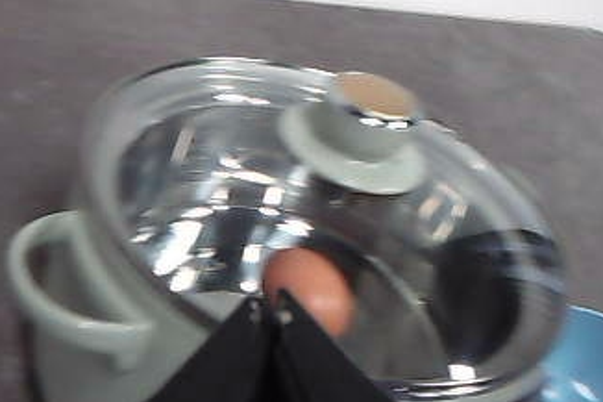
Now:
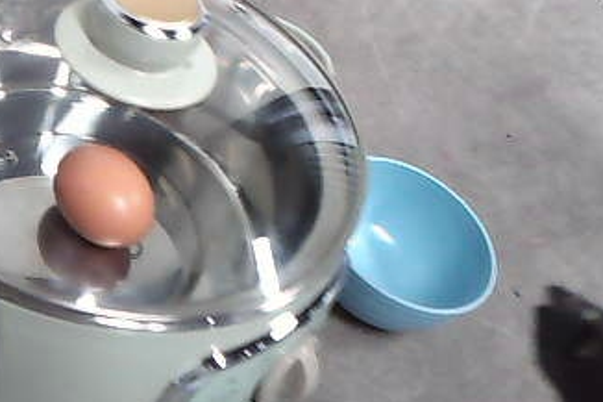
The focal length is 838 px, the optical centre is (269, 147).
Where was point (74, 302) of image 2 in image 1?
hidden
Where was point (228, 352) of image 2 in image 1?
out of view
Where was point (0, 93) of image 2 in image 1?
[221, 206]
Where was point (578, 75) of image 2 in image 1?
out of view
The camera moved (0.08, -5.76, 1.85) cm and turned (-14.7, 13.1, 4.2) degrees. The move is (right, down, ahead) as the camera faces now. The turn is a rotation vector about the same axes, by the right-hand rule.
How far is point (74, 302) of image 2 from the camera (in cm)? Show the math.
In image 1: hidden, so can't triangulate
Estimated depth ≈ 29.5 cm
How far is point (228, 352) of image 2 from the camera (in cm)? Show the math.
In image 1: out of view, so can't triangulate
Estimated depth ≈ 33.0 cm
